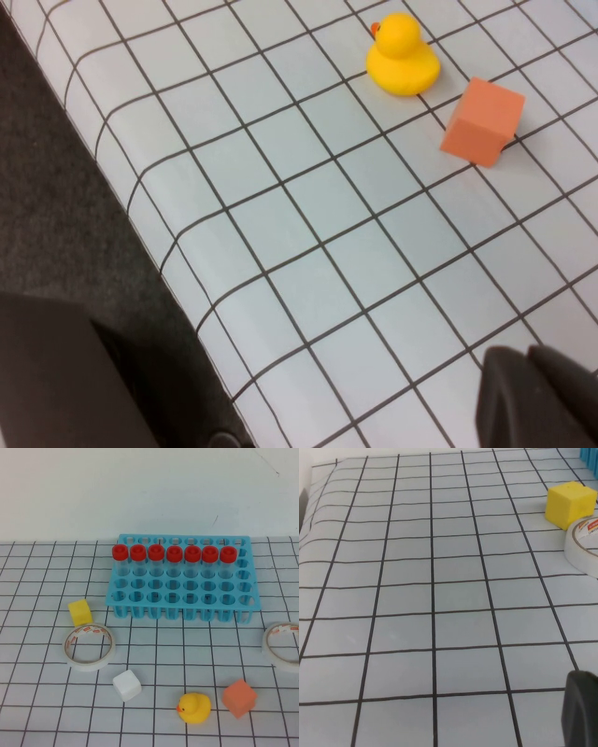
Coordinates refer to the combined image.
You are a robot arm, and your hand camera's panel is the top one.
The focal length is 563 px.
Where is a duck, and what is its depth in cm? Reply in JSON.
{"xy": [402, 56], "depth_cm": 37.8}
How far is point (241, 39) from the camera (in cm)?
40.6
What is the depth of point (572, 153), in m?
0.393
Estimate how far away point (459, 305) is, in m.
0.344
